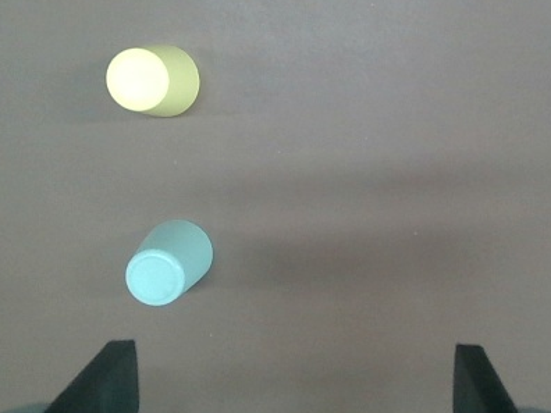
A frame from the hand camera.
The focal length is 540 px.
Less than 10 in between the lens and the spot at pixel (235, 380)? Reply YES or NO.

NO

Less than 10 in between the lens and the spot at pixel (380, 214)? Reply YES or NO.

NO

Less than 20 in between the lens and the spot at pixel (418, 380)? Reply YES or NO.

NO

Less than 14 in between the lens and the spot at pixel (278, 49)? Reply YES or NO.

NO

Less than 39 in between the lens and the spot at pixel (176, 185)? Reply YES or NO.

YES

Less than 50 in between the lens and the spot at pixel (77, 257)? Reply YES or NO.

YES

